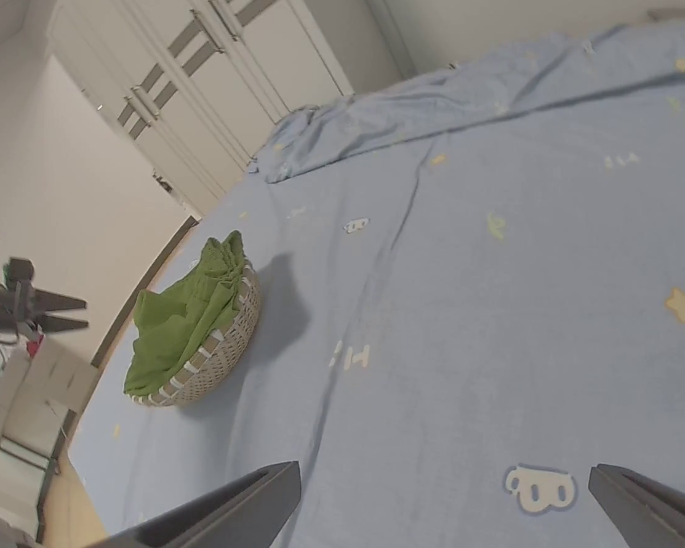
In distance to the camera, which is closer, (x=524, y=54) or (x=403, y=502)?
(x=403, y=502)

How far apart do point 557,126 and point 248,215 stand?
764 mm

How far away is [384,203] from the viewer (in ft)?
1.75

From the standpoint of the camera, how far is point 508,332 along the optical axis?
0.26m

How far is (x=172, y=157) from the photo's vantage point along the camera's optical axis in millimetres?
1964

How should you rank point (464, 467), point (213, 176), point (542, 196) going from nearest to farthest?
point (464, 467)
point (542, 196)
point (213, 176)

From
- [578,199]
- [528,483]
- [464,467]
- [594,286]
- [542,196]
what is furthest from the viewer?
[542,196]

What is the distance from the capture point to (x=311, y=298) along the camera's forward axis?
461mm

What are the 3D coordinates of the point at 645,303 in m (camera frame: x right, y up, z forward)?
(0.254, -0.018, 0.190)

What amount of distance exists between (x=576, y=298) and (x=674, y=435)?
14.6cm

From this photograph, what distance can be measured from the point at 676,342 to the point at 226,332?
0.49 meters

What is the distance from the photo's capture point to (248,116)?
151.9 cm

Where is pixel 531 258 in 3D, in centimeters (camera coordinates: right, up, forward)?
(19.4, 2.0, 29.3)

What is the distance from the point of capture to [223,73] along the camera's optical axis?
1370 millimetres

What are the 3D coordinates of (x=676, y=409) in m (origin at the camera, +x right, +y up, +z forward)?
(0.229, -0.092, 0.128)

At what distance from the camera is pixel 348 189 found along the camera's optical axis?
645 millimetres

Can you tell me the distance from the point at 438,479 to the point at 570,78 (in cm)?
69.0

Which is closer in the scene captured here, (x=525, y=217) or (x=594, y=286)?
(x=594, y=286)

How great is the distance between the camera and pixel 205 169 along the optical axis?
193.4 cm

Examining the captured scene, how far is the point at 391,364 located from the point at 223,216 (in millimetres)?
926

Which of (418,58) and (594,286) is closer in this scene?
(594,286)

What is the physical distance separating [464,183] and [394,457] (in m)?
0.39

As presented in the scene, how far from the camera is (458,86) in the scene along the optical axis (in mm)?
618
